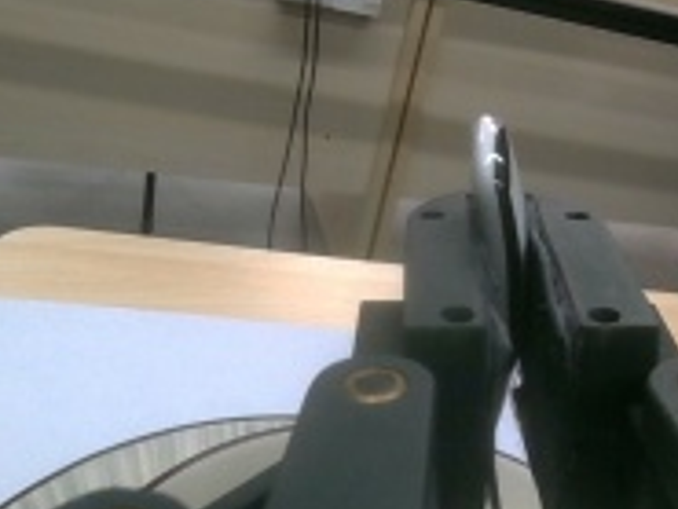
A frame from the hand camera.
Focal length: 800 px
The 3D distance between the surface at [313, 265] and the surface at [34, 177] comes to 1.475 meters.
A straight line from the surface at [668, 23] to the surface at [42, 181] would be 1.295 meters long.
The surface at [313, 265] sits 0.421 meters from the camera.
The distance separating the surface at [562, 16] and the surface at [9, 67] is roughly 0.820 meters.
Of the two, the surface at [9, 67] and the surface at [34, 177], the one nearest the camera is the surface at [9, 67].
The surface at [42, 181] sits 1.743 meters from the camera.
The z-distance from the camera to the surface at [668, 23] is 1.034 meters.
